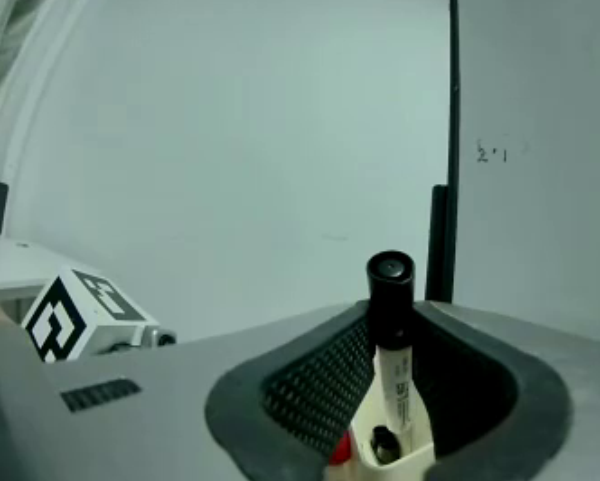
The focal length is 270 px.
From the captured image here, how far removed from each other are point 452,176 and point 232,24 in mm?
1531

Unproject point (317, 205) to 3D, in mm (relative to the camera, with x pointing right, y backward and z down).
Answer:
(73, -1235, -154)

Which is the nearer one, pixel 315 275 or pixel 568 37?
pixel 568 37

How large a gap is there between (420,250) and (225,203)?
0.918 metres

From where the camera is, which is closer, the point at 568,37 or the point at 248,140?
the point at 568,37

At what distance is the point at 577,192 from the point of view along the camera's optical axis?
10.3 centimetres

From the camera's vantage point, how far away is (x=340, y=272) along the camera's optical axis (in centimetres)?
126.2

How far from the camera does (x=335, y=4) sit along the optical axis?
44.80 inches

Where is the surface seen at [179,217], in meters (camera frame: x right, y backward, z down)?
(-0.560, -1.310, -0.086)

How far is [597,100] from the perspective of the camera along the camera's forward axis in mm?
79

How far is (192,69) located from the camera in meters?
1.249

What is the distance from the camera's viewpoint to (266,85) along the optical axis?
3.958 feet

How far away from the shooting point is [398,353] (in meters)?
0.115

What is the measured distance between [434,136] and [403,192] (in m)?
0.331

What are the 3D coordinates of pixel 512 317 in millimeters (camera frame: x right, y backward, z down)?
(144, -161, 65)

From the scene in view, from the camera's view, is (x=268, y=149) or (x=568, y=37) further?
(x=268, y=149)

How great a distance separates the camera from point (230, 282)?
4.323 ft

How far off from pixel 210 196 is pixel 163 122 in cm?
45.8

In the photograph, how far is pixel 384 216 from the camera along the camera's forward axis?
47.58 inches

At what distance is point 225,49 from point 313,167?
78.7cm

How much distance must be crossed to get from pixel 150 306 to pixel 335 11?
1782mm
